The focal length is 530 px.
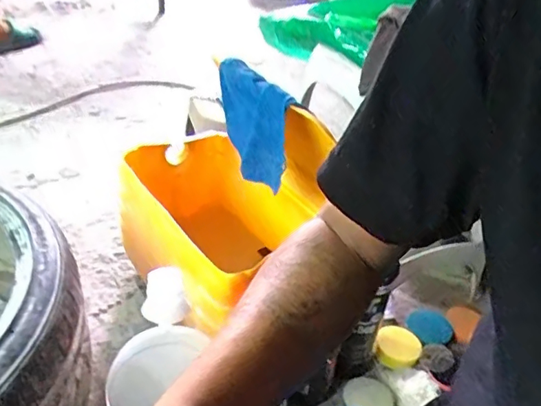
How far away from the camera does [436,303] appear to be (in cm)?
100.1

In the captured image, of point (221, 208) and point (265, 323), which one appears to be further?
point (221, 208)

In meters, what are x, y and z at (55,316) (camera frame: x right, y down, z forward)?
(-0.251, 0.133, 0.618)

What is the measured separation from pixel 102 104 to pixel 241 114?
36.64 inches

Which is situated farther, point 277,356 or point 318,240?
point 318,240

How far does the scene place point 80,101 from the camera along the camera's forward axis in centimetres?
154.9

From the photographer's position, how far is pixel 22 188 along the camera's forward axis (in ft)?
3.995

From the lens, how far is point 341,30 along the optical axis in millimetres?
816

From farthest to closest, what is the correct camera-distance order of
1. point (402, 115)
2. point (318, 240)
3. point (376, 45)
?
point (376, 45), point (318, 240), point (402, 115)

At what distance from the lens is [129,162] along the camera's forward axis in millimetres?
890

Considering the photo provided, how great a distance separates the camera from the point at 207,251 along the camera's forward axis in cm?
104.2

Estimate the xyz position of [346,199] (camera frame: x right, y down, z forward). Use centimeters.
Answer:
(5.2, -0.2, 36.0)

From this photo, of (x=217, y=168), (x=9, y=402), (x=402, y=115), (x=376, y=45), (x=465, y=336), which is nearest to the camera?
(x=402, y=115)

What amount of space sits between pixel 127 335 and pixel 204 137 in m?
0.376

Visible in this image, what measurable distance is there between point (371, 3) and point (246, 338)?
32.65 inches

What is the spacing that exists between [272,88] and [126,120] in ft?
2.901

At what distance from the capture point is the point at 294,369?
13.62 inches

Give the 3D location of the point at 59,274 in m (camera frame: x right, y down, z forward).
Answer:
(-0.261, 0.088, 0.656)

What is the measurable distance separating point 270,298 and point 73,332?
1.277ft

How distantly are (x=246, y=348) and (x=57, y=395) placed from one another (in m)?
0.398

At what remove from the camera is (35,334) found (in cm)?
58.4

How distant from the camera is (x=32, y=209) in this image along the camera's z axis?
2.505 ft

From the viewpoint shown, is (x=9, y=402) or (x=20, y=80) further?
(x=20, y=80)
